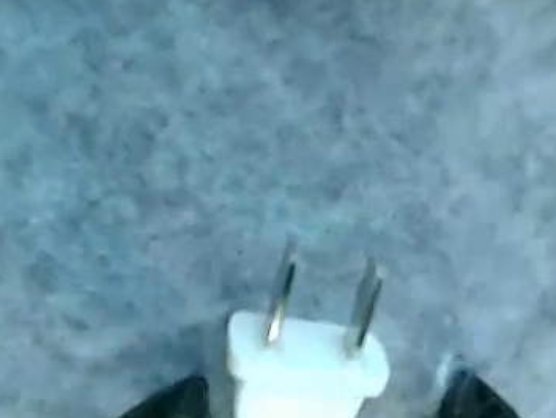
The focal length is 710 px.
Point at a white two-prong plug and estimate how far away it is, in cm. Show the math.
Pixel: (304, 374)
Edge pixels: (236, 389), (385, 384)
Span in the image = √((385 - 236)² + (389 - 384)²) = 149 px
Physical span ≈ 2.1 cm
Distance from the camera = focal length × physical span / span in the image = 710 × 2.1 / 149 = 10.0 cm
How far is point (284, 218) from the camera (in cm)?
10.0
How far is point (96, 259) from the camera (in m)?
0.104
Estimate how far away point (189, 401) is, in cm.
10.9
